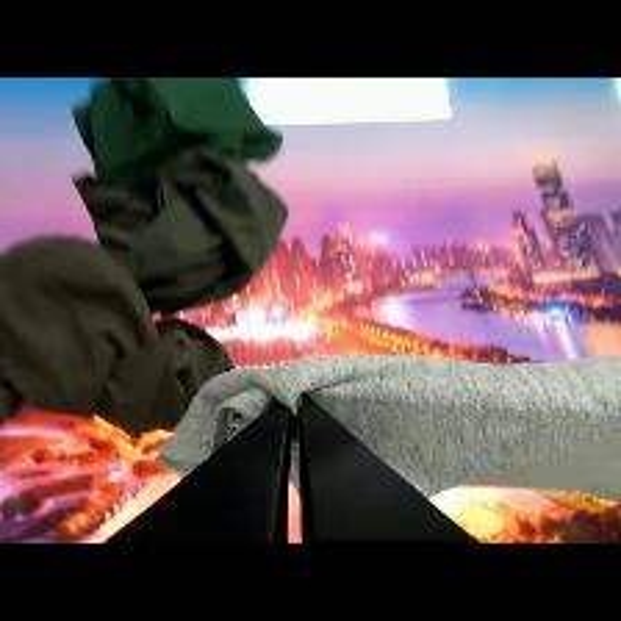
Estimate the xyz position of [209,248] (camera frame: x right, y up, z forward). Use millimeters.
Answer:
(-86, 79, 714)

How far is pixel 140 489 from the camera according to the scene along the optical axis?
2.164ft

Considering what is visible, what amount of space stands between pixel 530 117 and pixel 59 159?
635 millimetres

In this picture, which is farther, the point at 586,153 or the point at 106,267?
the point at 586,153

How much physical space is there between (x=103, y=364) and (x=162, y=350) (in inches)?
2.20

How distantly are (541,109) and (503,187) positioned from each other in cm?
15.8

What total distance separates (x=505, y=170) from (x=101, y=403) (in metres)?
0.59

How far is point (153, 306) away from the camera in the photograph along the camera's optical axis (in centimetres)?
72.4

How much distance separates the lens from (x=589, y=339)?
0.78 m

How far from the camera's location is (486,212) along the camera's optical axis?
0.85 meters

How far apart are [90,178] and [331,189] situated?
0.965ft

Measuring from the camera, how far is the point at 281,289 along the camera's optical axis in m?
0.78

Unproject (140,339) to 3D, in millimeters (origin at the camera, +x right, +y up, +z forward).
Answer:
(-144, -18, 643)

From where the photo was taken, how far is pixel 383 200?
0.84 metres

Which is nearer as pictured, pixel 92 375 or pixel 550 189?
pixel 92 375

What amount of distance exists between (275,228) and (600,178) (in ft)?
1.49

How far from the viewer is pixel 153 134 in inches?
30.01

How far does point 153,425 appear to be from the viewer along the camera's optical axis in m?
0.67

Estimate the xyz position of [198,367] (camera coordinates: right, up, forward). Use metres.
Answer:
(-0.097, -0.049, 0.708)

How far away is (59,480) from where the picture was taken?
656 millimetres
